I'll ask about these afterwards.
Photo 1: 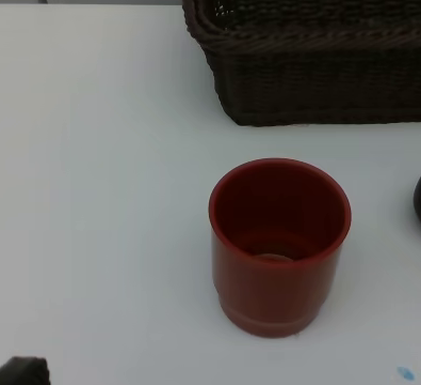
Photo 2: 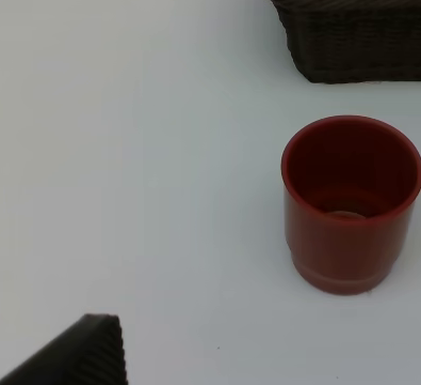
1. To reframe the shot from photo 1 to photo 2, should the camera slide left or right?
Left
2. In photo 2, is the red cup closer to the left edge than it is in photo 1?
No
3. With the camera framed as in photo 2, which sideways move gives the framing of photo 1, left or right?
Right
